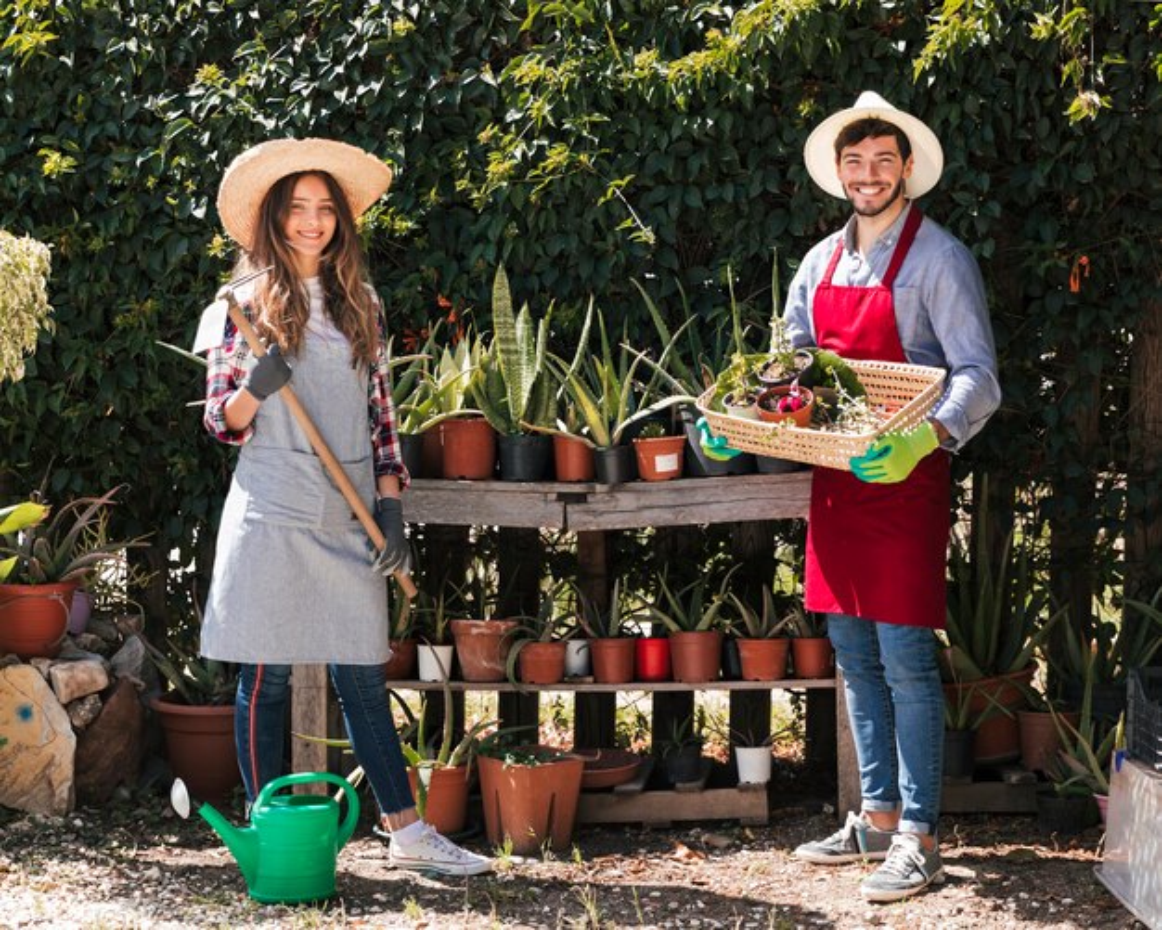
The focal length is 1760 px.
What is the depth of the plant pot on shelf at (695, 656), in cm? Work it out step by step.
Endpoints: (695, 630), (695, 684)
Actual size: about 15.3 cm
Size in the image = 684 - 630 = 54 px
Distance = focal length * actual size / size in the image = 1760 * 15.3 / 54 = 498.7 cm
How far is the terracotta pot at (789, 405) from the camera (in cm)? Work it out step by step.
Endpoints: (756, 404), (814, 404)
Actual size: about 14.1 cm
Size in the image = 814 - 756 = 58 px
Distance = focal length * actual size / size in the image = 1760 * 14.1 / 58 = 427.9 cm
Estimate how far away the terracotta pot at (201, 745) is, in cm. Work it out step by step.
Endpoints: (214, 705), (214, 804)
Actual size: about 30.8 cm
Size in the image = 804 - 705 = 99 px
Distance = focal length * actual size / size in the image = 1760 * 30.8 / 99 = 547.6 cm
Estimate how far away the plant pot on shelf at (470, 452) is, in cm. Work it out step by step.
Endpoints: (468, 416), (468, 480)
Actual size: about 18.2 cm
Size in the image = 480 - 416 = 64 px
Distance = focal length * actual size / size in the image = 1760 * 18.2 / 64 = 500.5 cm
